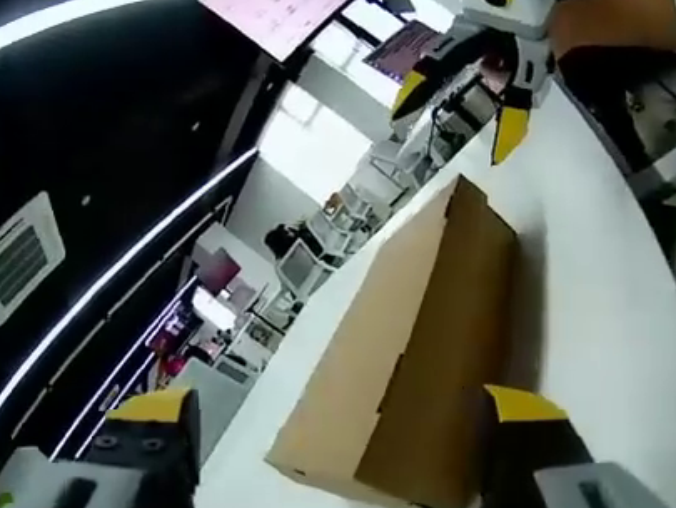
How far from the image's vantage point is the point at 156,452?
0.063 m

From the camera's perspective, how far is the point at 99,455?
58 millimetres

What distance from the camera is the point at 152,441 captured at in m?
0.066

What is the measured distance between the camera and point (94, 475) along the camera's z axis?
0.169 feet

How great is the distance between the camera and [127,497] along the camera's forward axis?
1.94 inches
